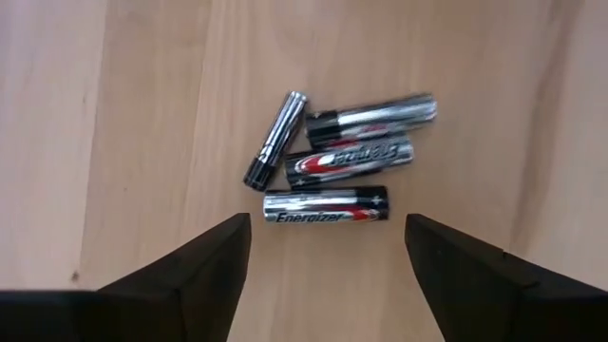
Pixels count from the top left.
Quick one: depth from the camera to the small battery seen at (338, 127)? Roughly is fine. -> approx. 12 centimetres
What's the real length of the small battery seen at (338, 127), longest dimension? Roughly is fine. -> approx. 5 centimetres
